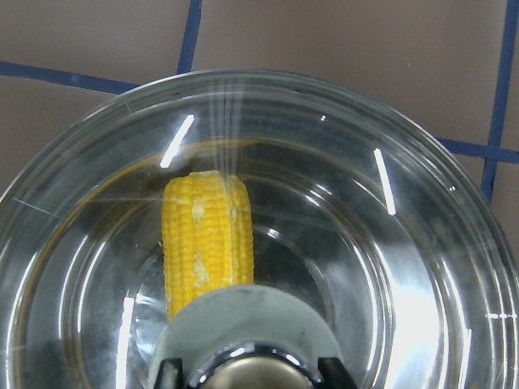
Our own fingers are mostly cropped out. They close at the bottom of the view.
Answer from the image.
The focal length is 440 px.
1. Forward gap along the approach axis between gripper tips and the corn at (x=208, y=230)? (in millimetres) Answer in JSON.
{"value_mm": 72}
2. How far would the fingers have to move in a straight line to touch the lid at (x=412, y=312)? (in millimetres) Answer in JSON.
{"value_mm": 120}
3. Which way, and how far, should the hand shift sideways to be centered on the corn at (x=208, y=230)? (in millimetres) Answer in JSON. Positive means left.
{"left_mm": 17}
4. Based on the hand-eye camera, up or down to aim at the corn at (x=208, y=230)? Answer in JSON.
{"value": "up"}
